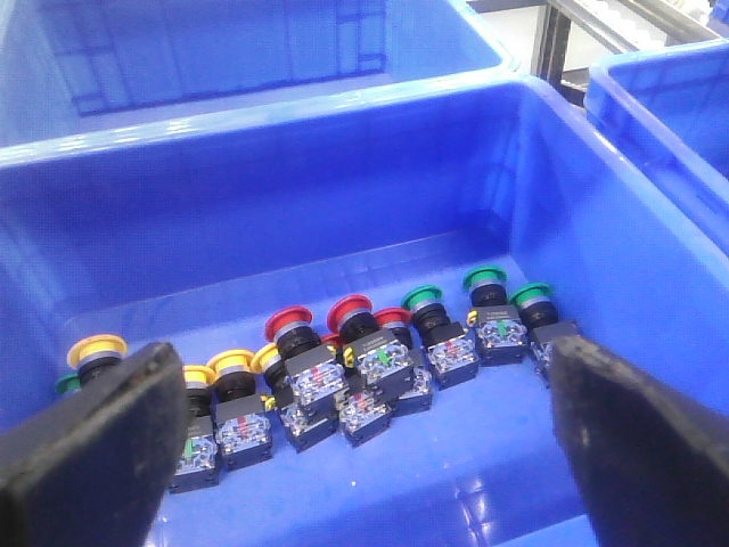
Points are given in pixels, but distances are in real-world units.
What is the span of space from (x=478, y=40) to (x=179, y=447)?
18.81 inches

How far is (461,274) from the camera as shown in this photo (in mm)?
508

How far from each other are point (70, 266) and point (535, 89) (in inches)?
15.02

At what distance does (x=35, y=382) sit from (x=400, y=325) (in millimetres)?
262

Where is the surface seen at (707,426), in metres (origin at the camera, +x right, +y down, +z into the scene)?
(0.042, 0.022, 0.069)

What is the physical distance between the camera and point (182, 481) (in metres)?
0.365

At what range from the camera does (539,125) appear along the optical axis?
0.433 meters

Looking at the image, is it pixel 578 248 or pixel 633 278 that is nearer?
pixel 633 278

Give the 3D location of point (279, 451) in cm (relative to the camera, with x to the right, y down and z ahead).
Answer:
(-6.1, 14.3, 39.6)

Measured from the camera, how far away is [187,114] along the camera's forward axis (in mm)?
685

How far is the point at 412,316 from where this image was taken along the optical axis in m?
0.449

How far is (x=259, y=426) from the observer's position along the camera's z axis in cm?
38.0

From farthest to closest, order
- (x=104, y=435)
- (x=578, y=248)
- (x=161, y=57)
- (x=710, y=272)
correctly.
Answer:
(x=161, y=57), (x=578, y=248), (x=710, y=272), (x=104, y=435)

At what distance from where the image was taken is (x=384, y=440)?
40.1cm

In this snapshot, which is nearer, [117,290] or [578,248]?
[578,248]

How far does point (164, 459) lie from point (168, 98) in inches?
26.77

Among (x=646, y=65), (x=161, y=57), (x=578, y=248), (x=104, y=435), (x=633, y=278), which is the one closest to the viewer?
(x=104, y=435)

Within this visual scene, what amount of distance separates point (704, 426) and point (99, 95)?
72.8cm

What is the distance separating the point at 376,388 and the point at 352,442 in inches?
1.86

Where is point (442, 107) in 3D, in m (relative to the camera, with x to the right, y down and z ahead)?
(0.060, -0.109, 0.434)

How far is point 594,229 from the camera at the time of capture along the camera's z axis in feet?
1.302

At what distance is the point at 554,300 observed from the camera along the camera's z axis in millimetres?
466
